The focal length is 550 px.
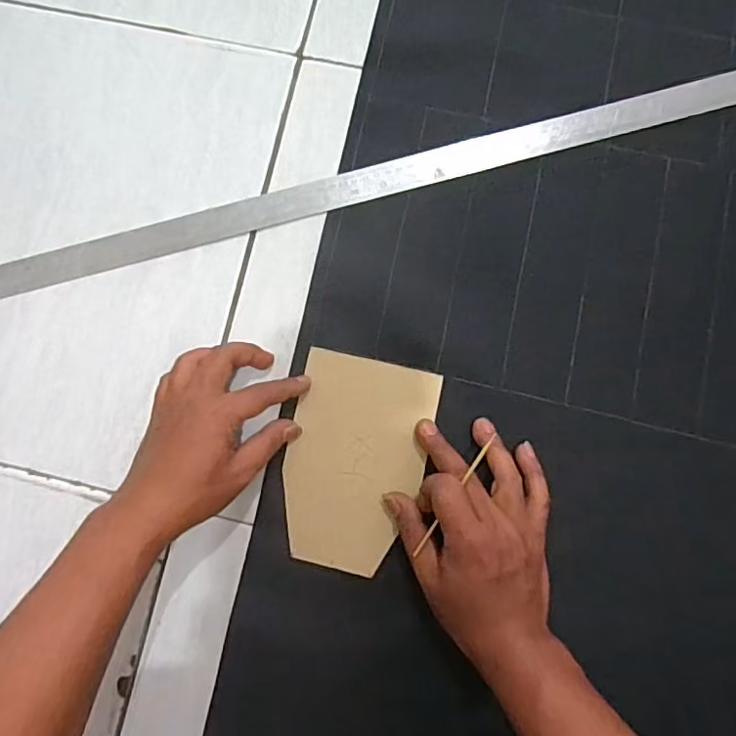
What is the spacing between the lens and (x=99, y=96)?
1.492 feet

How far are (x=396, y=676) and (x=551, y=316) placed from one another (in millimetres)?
305

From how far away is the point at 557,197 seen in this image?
45.4 cm

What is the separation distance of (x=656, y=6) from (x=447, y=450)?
43.0 cm

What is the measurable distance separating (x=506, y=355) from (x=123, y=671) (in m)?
0.38

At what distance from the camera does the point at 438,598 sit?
404mm

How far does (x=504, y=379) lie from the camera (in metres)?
0.45

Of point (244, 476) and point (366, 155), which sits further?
point (366, 155)

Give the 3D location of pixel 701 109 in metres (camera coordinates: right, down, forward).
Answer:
(0.283, -0.223, 0.446)

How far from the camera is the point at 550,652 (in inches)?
15.03

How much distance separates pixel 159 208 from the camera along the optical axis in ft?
1.48

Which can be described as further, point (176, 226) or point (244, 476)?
point (176, 226)

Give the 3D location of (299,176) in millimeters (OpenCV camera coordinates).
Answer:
(-60, -171, 455)

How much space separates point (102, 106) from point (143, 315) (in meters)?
0.20

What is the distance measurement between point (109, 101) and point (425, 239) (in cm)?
31.1

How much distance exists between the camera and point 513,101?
45.2 cm

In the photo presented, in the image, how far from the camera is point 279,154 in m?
0.46

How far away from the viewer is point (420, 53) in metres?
0.46

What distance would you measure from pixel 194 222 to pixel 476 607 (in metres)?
0.36

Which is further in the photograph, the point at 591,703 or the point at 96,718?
the point at 96,718

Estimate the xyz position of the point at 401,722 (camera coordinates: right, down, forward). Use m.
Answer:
(0.023, 0.259, 0.457)
